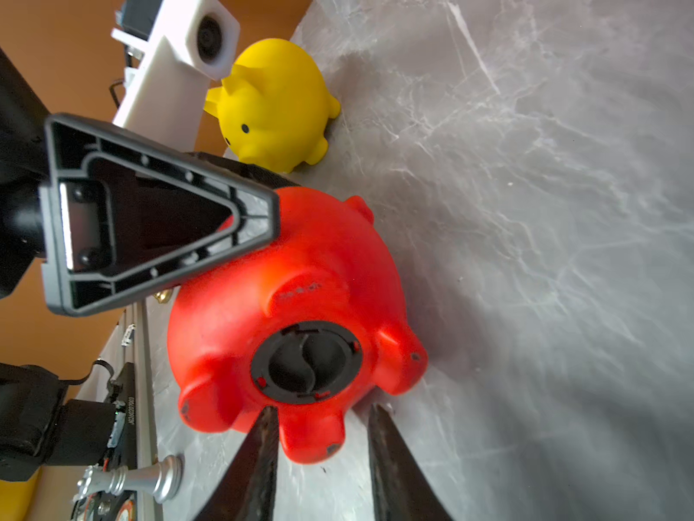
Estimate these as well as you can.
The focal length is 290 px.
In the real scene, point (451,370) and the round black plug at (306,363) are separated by 7.0 cm, point to point.
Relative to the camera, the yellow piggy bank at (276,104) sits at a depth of 23.8 cm.
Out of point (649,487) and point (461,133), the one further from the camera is point (461,133).
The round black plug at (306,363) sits 11.1 cm from the camera.
